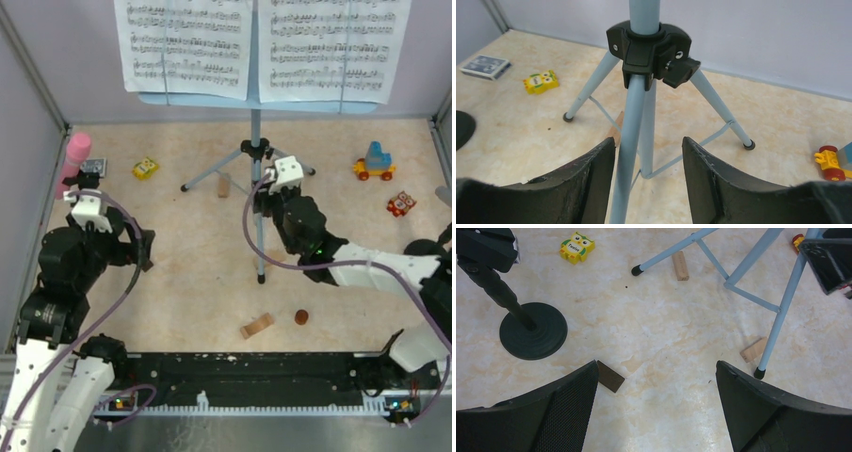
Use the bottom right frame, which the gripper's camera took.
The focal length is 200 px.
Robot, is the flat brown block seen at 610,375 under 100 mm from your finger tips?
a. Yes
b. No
b.
